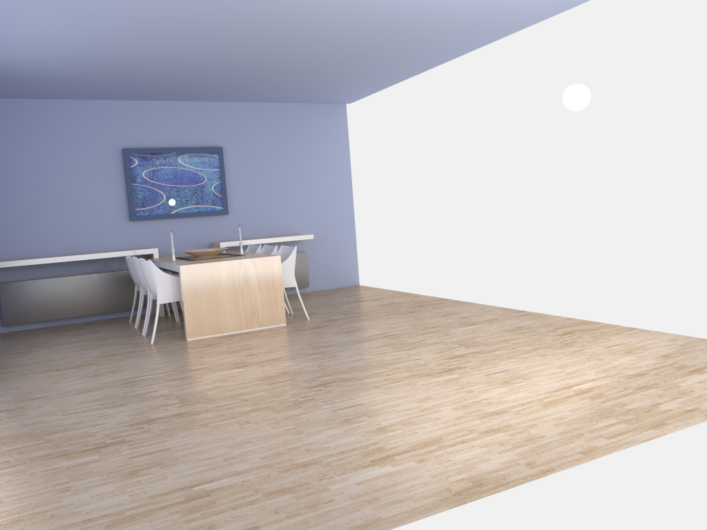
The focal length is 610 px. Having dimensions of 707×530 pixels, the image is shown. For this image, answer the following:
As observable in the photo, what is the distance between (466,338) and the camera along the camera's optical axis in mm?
5013

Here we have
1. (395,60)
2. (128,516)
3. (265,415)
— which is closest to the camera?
(128,516)

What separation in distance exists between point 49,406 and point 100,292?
3841mm

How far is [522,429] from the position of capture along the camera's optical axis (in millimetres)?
2927

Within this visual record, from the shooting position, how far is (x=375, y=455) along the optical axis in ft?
9.00

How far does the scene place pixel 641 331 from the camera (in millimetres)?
4796

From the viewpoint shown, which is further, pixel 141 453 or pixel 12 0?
pixel 12 0

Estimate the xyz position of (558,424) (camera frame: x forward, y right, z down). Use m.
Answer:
(2.96, 0.99, 0.77)

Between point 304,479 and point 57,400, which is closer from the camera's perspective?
point 304,479

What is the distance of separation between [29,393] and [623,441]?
3.82 m

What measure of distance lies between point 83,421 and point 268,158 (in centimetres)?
551

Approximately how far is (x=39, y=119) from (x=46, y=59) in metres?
1.84

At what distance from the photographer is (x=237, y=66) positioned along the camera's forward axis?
6.38m

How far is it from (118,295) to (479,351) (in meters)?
4.95

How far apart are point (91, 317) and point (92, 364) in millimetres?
2733

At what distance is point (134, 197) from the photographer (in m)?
7.67

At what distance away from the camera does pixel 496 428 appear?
2971mm

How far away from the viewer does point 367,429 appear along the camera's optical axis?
10.1 feet

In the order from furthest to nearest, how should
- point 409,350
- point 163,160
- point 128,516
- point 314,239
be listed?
point 314,239 → point 163,160 → point 409,350 → point 128,516

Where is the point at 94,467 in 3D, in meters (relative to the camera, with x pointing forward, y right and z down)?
(2.85, -1.21, 0.94)

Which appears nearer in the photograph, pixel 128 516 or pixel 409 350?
pixel 128 516

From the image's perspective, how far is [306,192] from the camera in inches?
346

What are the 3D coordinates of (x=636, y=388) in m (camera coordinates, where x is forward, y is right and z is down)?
(3.42, 1.58, 0.69)
